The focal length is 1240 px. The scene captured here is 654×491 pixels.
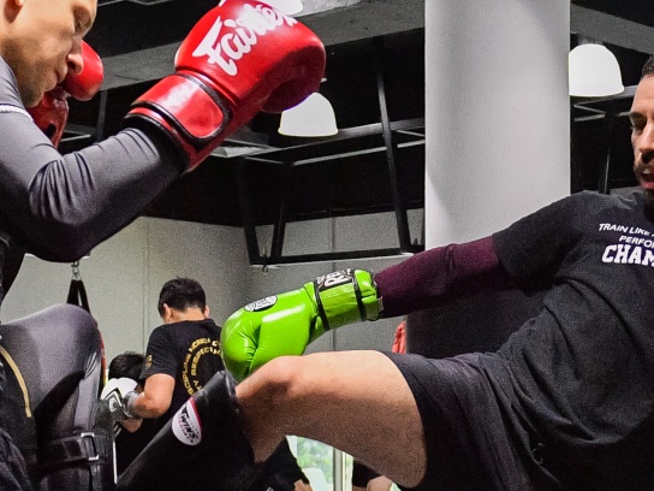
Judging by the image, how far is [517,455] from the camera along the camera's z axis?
2654mm

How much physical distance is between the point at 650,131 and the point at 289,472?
5.54 m

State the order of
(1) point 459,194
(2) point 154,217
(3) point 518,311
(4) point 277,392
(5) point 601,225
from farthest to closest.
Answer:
(2) point 154,217 > (1) point 459,194 > (3) point 518,311 > (5) point 601,225 > (4) point 277,392

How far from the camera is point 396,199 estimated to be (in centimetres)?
859

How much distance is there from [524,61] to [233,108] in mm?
4116

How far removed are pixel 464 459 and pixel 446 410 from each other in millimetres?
112

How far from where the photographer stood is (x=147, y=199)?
1.58m

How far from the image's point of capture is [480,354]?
2.88m

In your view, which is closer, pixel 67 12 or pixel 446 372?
pixel 67 12

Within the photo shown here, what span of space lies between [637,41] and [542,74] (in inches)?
75.2

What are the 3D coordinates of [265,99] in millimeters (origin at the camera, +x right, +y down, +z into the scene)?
(-93, -220, 1863)

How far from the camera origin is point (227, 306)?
12.7m

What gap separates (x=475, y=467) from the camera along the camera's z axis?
8.61 ft

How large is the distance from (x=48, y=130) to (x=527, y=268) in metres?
1.33

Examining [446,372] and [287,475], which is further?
[287,475]

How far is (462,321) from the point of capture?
11.6ft

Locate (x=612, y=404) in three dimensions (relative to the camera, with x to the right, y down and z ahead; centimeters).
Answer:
(60, 33, 262)

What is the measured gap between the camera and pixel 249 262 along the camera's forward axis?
497 inches

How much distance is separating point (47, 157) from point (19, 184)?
51mm

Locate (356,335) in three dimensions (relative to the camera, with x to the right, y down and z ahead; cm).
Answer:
(28, 84, 1174)

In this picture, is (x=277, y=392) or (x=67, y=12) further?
(x=277, y=392)

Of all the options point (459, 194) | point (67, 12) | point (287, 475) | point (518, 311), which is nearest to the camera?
point (67, 12)

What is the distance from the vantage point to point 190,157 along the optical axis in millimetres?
1628
